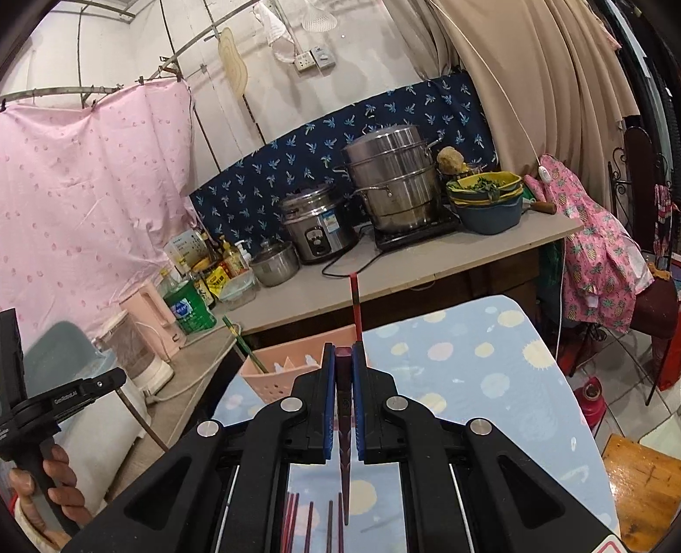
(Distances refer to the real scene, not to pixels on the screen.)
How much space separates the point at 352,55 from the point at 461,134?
0.629 metres

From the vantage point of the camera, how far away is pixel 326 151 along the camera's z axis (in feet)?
3.480

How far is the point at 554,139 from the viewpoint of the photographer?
0.748 meters

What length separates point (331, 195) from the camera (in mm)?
951

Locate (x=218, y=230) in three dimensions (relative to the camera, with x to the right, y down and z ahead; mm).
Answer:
(-628, -238, 1287)

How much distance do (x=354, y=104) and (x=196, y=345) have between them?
107.2 cm

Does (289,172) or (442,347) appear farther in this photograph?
(289,172)

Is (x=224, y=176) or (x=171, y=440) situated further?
(x=224, y=176)

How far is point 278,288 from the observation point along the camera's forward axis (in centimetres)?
95.1

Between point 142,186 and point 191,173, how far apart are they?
363 millimetres

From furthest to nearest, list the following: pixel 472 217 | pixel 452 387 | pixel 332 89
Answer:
pixel 332 89
pixel 472 217
pixel 452 387

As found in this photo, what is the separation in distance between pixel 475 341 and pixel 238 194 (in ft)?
3.824

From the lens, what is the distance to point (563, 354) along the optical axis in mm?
830

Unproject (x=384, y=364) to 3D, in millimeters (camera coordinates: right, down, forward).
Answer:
(80, 163, 477)

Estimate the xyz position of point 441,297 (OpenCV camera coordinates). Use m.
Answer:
(0.305, 0.062, 0.780)

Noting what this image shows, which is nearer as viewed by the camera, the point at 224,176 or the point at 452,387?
the point at 452,387

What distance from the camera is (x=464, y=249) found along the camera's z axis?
68.1cm

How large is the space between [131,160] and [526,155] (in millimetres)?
1647

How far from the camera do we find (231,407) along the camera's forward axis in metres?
0.518

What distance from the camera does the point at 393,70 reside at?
3.167 feet

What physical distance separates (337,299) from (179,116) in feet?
4.022

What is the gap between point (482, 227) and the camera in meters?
0.694

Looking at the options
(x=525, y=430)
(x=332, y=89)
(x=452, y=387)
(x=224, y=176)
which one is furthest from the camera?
(x=224, y=176)
